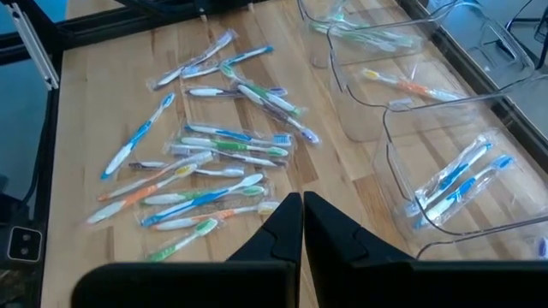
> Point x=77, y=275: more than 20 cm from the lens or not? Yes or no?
yes
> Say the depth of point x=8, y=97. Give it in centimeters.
Roughly 52.6 cm.
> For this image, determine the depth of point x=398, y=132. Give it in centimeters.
It's about 45.0 cm away.
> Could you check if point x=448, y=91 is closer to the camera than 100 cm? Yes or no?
yes
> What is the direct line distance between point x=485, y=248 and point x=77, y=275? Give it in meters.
Close to 0.539 m.
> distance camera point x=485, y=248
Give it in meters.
I'd estimate 0.356 m.
